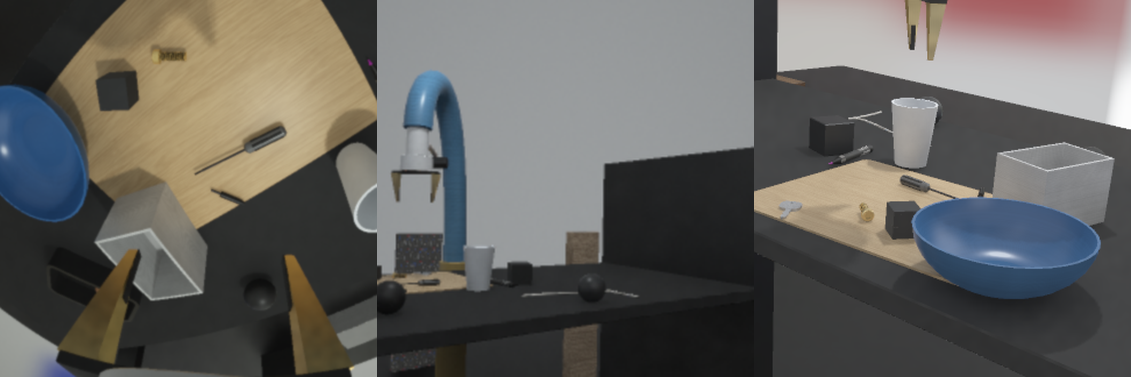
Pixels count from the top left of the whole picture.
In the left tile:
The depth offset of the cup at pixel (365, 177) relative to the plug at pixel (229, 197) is -12 cm.
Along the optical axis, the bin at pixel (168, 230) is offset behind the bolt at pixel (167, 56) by 7 cm.
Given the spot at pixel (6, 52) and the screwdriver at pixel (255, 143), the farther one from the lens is the spot at pixel (6, 52).
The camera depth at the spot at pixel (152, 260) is 41 cm.
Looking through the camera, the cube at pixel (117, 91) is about 26 cm away.
